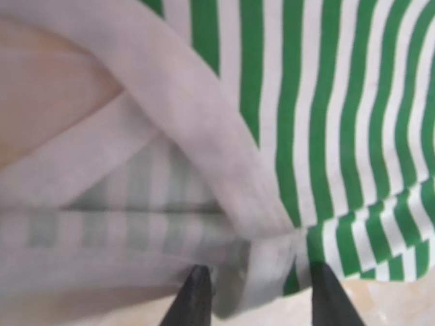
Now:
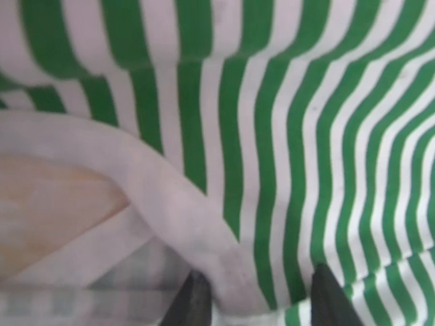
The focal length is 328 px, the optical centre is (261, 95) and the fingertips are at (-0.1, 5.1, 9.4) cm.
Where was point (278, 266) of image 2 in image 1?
[303, 179]
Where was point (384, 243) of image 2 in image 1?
[421, 157]
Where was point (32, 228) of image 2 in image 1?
out of view
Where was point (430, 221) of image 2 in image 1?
out of view
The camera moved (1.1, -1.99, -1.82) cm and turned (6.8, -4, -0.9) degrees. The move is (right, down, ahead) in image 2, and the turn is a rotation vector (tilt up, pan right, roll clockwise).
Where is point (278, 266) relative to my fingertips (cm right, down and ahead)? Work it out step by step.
Same point in image 1: (303, 179)
Lens distortion: small, but non-square pixels can throw off triangulation
Depth by eye ≈ 10.1 cm
Right of the camera ≈ 0.5 cm
Down from the camera ≈ 5.0 cm
Offset = (right, down, depth) − fingertips = (0.5, 5.0, 10.1) − (-0.1, 5.1, 9.4) = (0.6, -0.1, 0.7) cm
Between the fingers? maybe
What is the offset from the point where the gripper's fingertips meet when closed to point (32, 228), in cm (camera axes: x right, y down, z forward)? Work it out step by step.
Same point in image 1: out of view, so can't triangulate
Depth by eye ≈ 7.8 cm
Right of the camera ≈ -5.4 cm
Down from the camera ≈ 3.0 cm
Offset = (right, down, depth) − fingertips = (-5.4, 3.0, 7.8) − (-0.1, 5.1, 9.4) = (-5.3, -2.1, -1.6) cm
Between the fingers? no
